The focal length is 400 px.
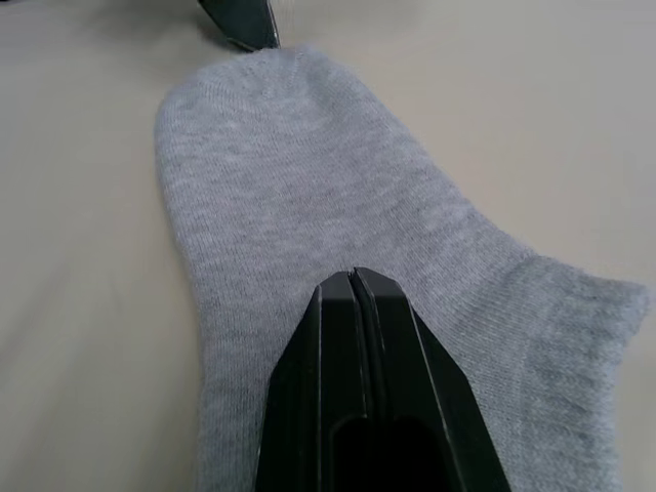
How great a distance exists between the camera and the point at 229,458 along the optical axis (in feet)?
0.235

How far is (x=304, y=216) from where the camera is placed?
0.113 meters

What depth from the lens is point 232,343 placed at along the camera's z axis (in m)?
0.087

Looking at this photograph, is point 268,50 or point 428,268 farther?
point 268,50

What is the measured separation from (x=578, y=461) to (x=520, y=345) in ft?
0.070

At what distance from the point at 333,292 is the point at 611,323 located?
53mm

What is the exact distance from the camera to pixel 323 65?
172mm

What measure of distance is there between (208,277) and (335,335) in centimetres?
4.7

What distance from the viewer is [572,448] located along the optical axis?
6.8 centimetres

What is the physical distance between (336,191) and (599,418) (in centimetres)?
8.1

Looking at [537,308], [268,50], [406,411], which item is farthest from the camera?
[268,50]

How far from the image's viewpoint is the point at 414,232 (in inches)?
4.10

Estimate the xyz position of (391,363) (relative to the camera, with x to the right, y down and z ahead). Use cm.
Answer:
(1.0, 1.8, 6.2)

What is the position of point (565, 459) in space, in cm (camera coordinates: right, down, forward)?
(4.0, 3.7, 6.7)

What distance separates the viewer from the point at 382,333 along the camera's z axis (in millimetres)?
66

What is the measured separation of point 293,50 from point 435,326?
15.1 centimetres

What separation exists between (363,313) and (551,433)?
0.040m

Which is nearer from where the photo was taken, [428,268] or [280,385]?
[280,385]

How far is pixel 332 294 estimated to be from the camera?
0.250 ft

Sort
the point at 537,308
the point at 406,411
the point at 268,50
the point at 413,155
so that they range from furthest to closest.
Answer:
the point at 268,50
the point at 413,155
the point at 537,308
the point at 406,411

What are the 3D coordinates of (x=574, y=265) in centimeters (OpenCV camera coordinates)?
(5.9, 0.5, 9.6)

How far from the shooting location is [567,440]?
6.9 centimetres
